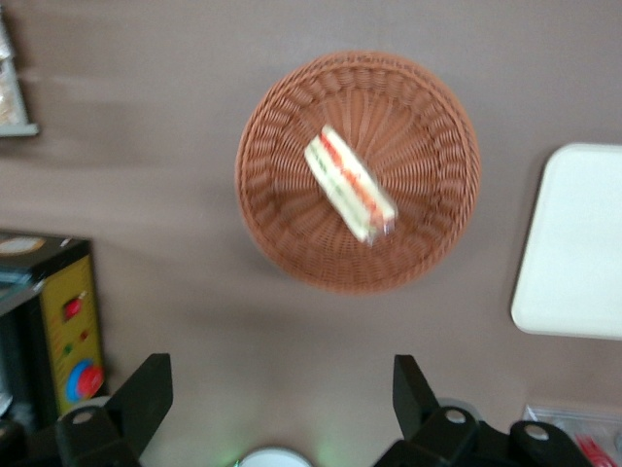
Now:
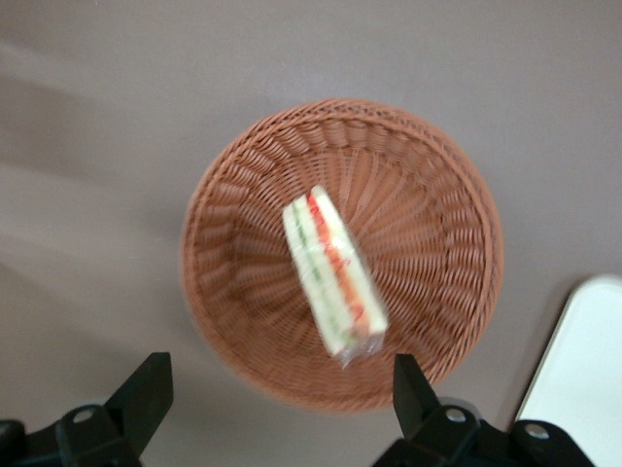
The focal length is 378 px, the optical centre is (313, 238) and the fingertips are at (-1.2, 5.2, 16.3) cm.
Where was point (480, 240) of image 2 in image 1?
[458, 138]
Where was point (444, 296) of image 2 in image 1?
[442, 188]
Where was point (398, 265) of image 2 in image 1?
[401, 172]
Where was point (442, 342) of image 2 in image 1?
[445, 223]
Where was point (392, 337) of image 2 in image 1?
[409, 229]
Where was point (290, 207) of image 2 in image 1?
[308, 147]
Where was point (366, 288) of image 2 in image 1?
[376, 191]
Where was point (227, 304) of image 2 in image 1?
[279, 231]
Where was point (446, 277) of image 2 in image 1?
[441, 174]
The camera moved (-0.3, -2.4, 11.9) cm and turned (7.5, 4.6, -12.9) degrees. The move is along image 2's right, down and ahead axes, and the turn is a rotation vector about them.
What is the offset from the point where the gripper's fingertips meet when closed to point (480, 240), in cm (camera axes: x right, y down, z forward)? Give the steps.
Match in image 1: (458, 138)
Lens distortion: small
With the camera's turn undone = (458, 138) rotated by (-7.5, -4.6, 12.9) degrees = (434, 221)
Disparity in x = 434 − 480 = -46 px
Pixels from centre = 434 − 313 = 121 px
Depth = (focal length × move right − pixels from centre × move ahead) ÷ disparity = (378 × (-0.3) − 121 × 11.9) ÷ (-46) = (-113.4 − 1439.9) ÷ (-46) = -1553.3 ÷ (-46) = 33.8 cm
Right of the camera = (x − centre x) × depth ÷ focal length = (480 − 313) × 33.8 ÷ 378 = 14.9 cm
Down from the camera = (y − centre y) × depth ÷ focal length = (240 − 238) × 33.8 ÷ 378 = 0.2 cm
From the fingertips = (right, down, depth) − fingertips = (14.9, 0.2, 33.8) − (-1.2, 5.2, 16.3) = (16.1, -5.0, 17.5) cm
Is that point where the fingertips would close? no
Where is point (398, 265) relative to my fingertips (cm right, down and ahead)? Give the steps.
Match in image 1: (401, 172)
Lens distortion: small
With the camera's turn undone = (401, 172) rotated by (-7.5, -4.6, 12.9) degrees = (376, 240)
Disparity in y = 240 − 265 = -25 px
Pixels from centre = 240 − 238 = 2 px
Depth = (focal length × move down − pixels from centre × move ahead) ÷ disparity = (378 × (-2.4) − 2 × 11.9) ÷ (-25) = (-907.2 − 23.8) ÷ (-25) = -931 ÷ (-25) = 37.2 cm
Right of the camera = (x − centre x) × depth ÷ focal length = (398 − 313) × 37.2 ÷ 378 = 8.4 cm
Down from the camera = (y − centre y) × depth ÷ focal length = (265 − 238) × 37.2 ÷ 378 = 2.7 cm
From the fingertips = (right, down, depth) − fingertips = (8.4, 2.7, 37.2) − (-1.2, 5.2, 16.3) = (9.6, -2.5, 20.9) cm
Is that point where the fingertips would close? no
